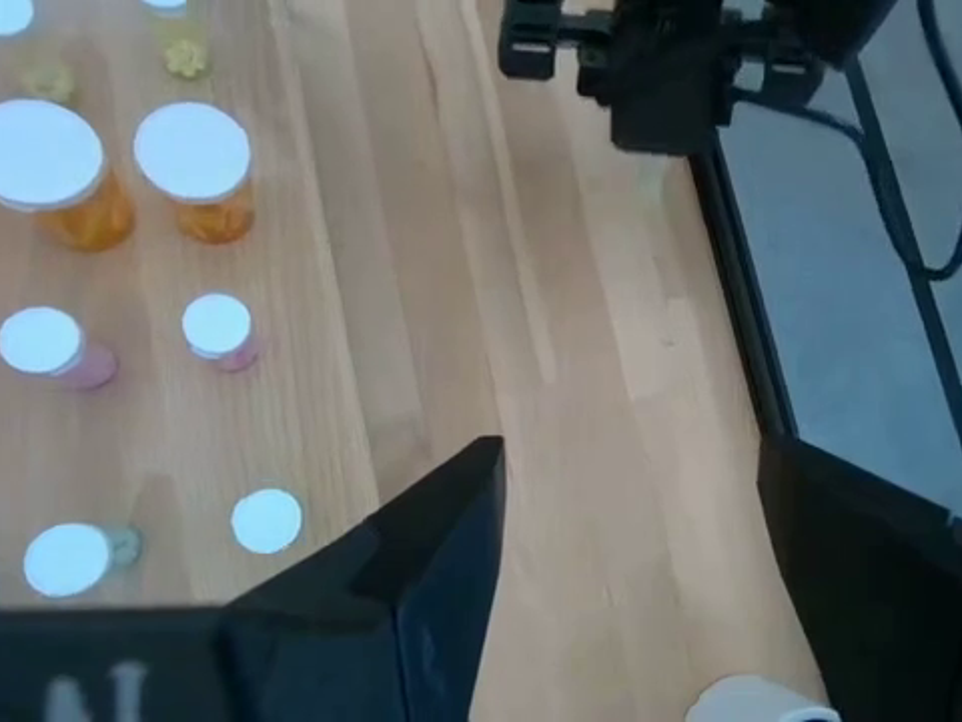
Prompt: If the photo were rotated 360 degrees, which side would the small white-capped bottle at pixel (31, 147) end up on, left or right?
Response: left

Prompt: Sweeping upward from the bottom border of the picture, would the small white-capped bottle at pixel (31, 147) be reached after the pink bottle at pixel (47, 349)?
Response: yes

